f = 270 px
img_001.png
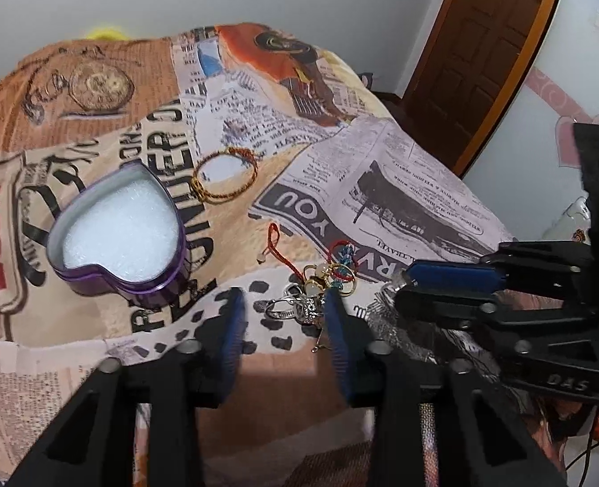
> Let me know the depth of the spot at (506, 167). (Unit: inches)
35 inches
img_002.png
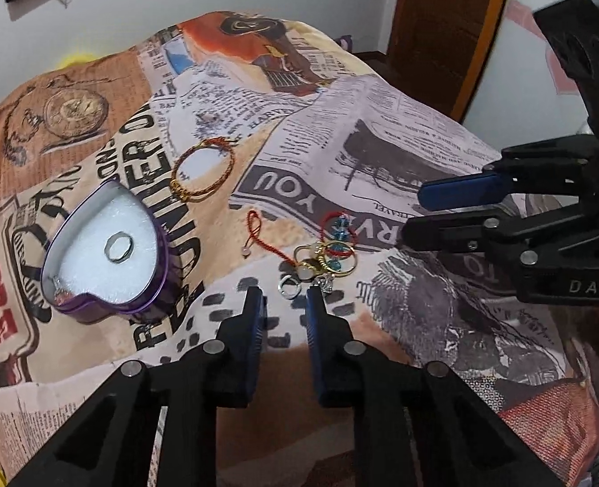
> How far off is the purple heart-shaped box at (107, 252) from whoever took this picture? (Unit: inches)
6 inches
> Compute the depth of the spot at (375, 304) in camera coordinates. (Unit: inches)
5 inches
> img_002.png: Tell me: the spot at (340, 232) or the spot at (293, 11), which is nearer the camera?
the spot at (340, 232)
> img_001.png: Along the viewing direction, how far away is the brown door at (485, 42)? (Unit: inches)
43 inches
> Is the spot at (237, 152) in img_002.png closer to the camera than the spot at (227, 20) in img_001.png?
yep
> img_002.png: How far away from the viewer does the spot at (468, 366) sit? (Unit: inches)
4 inches
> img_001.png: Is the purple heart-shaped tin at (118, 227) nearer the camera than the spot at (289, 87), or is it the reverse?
the purple heart-shaped tin at (118, 227)
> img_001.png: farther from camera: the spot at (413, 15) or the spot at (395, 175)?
the spot at (413, 15)
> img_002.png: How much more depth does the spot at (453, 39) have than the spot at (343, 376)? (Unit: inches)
44 inches
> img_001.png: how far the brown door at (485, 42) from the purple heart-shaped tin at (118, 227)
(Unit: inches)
82 inches
